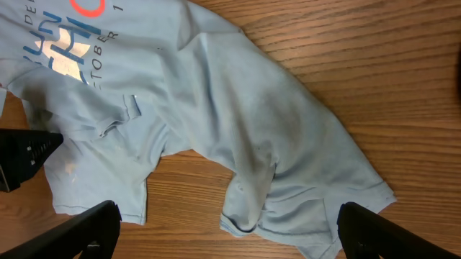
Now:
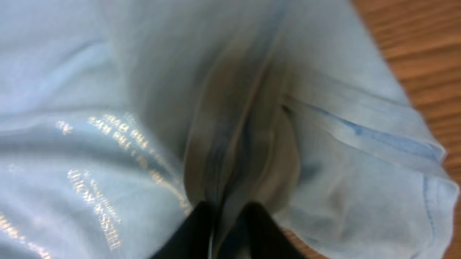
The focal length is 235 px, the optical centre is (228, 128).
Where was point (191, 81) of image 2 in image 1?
[283, 113]
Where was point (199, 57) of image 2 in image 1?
[289, 104]
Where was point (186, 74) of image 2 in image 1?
[282, 110]
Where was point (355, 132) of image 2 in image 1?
[355, 155]
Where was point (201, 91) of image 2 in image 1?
[286, 118]
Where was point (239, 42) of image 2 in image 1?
[309, 102]
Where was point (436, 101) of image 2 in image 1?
[400, 150]
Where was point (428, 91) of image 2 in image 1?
[397, 145]
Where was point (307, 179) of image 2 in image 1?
[326, 171]
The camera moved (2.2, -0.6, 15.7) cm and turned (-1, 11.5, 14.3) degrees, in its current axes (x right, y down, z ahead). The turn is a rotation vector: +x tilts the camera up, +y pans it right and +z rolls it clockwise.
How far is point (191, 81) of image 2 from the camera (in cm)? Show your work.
Match in image 1: (283, 113)
Lens distortion: small
Corrected for the turn = (283, 113) rotated by (1, -11.5, -14.3) degrees = (230, 102)
Parallax in x = 230 − 191 = 39 px
Pixels from centre = 230 − 228 = 2 px
Depth = (focal length × move right − pixels from centre × move ahead) / parallax = (235 × 2.2 − 2 × 15.7) / 39 = (517 − 31.4) / 39 = 485.6 / 39 = 12.5 cm
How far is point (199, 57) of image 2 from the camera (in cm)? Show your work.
Match in image 1: (289, 104)
Lens distortion: small
Corrected for the turn = (289, 104) rotated by (1, -11.5, -14.3) degrees = (233, 92)
Parallax in y = 92 − 57 = 35 px
Pixels from centre = 92 − 128 = -36 px
Depth = (focal length × move down − pixels from centre × move ahead) / parallax = (235 × (-0.6) − (-36) × 15.7) / 35 = (-141 − (-565.2)) / 35 = 424.2 / 35 = 12.1 cm
